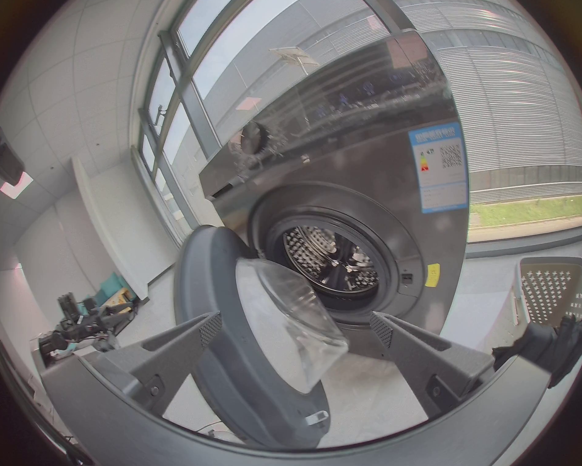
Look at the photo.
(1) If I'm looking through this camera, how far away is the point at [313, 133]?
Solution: 7.9 inches.
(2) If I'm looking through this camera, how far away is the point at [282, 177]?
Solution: 10.7 inches.
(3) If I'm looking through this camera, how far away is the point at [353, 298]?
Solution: 17.0 inches.
